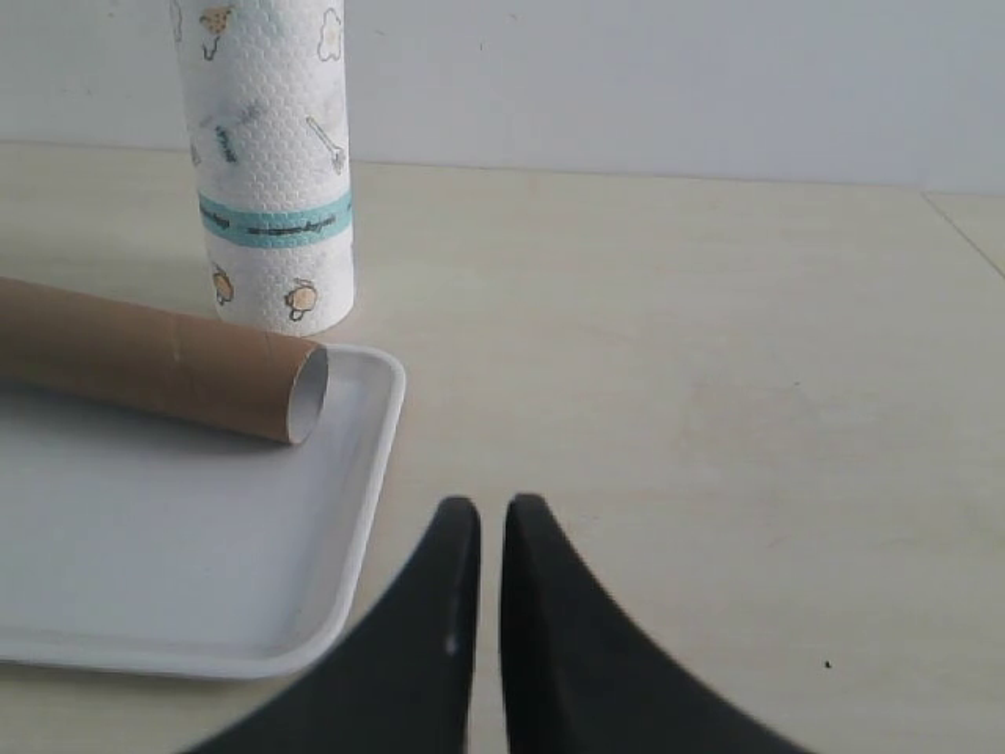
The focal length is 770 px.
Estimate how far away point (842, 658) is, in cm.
29.5
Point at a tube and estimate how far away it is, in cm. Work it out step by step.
Pixel: (159, 357)
Edges: (146, 413), (168, 311)
Size in pixels = √((168 − 146)² + (413 − 311)²) = 104 px
Actual size ≈ 4.9 cm
Distance = focal length × actual size ÷ size in pixels = 770 × 4.9 ÷ 104 = 36.3 cm
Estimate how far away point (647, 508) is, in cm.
35.3
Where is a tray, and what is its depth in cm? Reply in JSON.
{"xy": [338, 583], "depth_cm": 31.0}
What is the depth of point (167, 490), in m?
0.348
